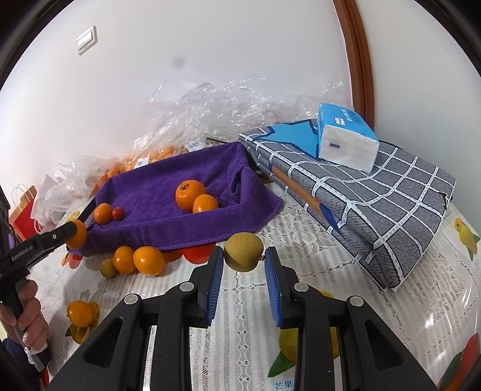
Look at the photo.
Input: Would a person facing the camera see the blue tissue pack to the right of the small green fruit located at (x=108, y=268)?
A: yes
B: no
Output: B
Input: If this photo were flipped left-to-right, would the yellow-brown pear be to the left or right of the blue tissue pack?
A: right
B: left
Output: A
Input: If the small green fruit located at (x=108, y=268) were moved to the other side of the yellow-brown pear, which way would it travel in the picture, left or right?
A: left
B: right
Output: B
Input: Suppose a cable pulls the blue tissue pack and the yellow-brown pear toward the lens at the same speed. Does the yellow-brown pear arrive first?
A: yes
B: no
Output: A
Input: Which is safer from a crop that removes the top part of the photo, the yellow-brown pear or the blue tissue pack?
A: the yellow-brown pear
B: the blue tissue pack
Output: A
